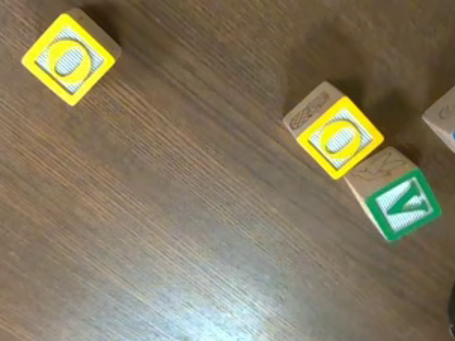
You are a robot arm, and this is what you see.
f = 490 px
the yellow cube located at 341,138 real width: 4 cm
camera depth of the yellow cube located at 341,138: 23 cm
